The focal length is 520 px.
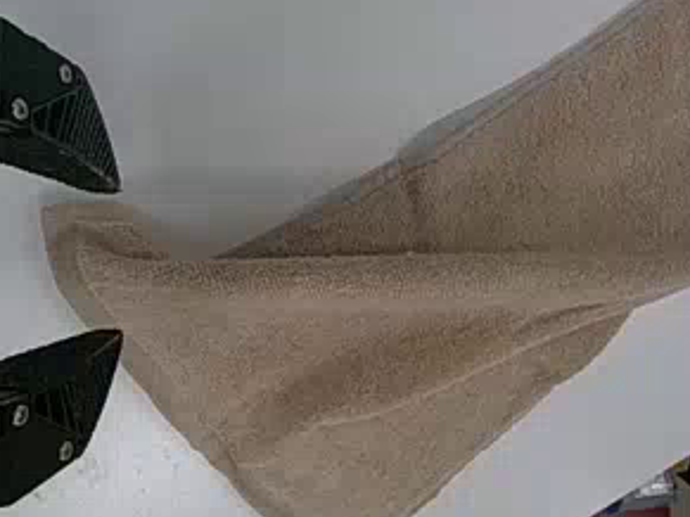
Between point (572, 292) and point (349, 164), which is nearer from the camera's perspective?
point (349, 164)

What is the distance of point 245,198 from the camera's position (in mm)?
241

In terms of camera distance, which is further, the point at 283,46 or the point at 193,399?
the point at 193,399

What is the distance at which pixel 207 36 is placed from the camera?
0.209m

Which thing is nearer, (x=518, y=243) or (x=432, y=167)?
(x=432, y=167)

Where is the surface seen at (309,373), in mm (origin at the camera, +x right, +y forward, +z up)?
(-21, 290, -65)

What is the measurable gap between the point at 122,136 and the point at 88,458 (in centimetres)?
17.3

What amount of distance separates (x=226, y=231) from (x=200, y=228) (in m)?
0.013

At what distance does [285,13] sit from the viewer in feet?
0.711

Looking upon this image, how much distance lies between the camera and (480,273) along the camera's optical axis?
0.910 ft

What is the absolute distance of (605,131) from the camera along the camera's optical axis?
0.970ft

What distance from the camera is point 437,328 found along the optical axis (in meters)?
0.304

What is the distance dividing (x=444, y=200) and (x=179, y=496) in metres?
0.227

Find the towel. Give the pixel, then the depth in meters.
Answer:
(361,356), 0.296 meters

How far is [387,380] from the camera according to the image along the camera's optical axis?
0.301 m

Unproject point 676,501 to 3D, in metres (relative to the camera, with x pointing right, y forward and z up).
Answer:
(1.305, 2.136, -0.962)

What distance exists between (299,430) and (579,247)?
0.650ft

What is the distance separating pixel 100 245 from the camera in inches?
8.67
